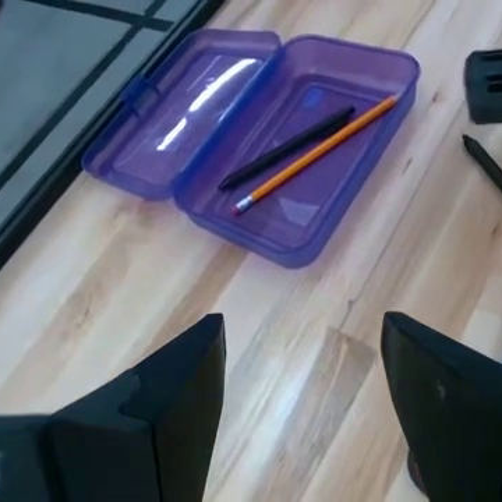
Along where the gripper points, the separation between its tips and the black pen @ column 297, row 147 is 32.7 centimetres.
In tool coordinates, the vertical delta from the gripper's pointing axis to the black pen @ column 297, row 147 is 0.7 centimetres up.
